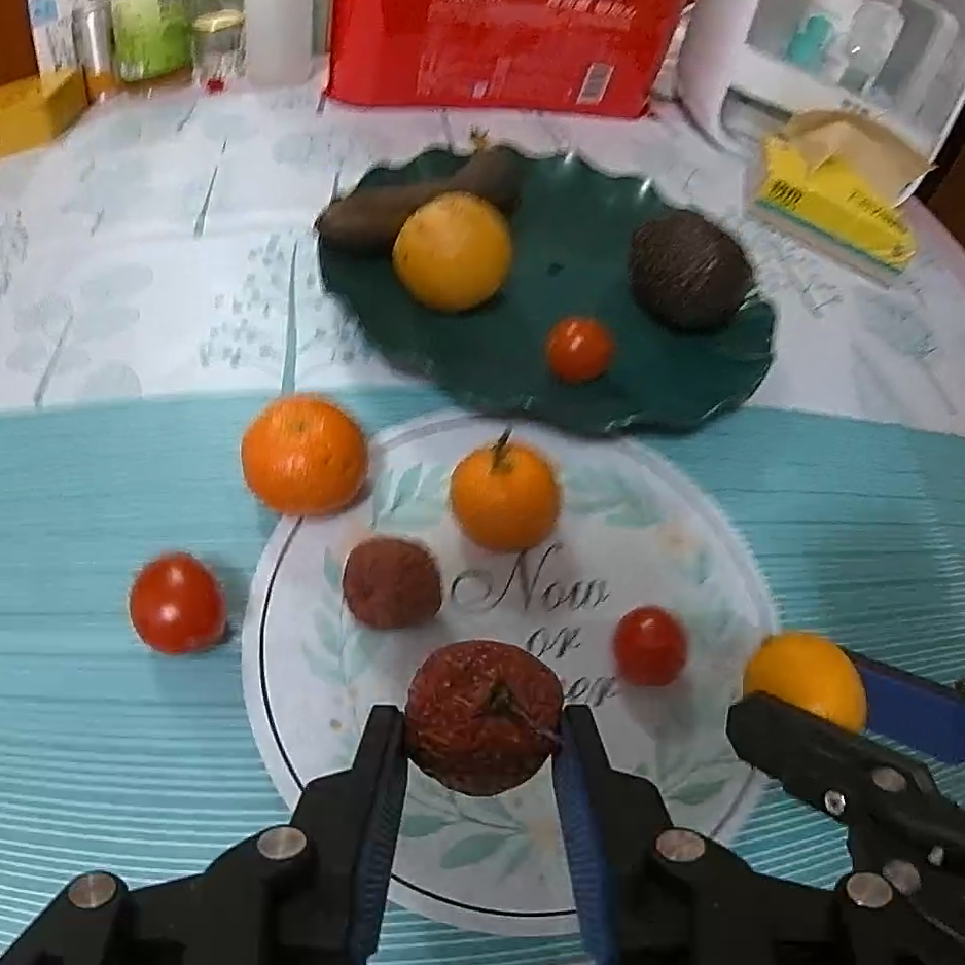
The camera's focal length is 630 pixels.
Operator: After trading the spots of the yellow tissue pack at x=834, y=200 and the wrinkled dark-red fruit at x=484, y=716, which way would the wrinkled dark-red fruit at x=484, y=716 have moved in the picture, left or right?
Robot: right
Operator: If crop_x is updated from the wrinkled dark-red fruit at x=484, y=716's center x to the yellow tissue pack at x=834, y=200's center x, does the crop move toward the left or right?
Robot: right
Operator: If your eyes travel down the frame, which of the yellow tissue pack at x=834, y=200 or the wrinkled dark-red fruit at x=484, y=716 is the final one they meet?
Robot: the wrinkled dark-red fruit
